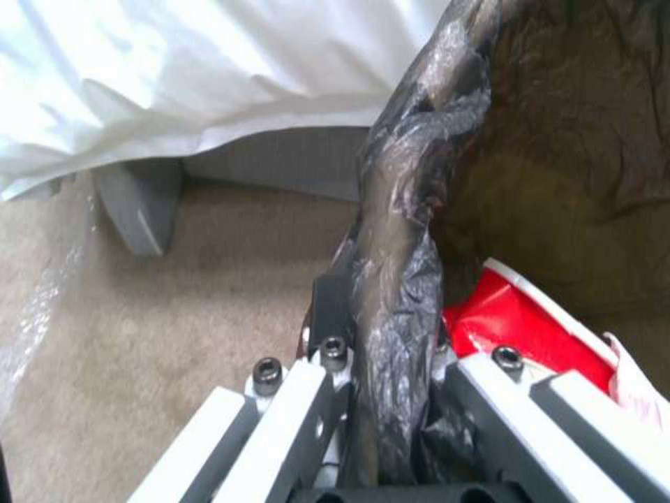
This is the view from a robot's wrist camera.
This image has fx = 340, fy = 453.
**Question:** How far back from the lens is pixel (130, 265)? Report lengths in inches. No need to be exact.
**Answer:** The camera is 18 in from pixel (130, 265).

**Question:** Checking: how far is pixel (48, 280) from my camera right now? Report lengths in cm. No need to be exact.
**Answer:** That's 44 cm.

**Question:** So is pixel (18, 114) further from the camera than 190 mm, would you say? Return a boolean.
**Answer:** True

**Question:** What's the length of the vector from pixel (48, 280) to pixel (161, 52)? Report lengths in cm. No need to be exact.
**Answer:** Close to 34 cm.

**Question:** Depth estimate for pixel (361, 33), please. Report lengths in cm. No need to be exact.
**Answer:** Roughly 25 cm.

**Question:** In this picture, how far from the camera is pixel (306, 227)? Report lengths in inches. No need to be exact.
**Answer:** Pixel (306, 227) sits about 20 in away.

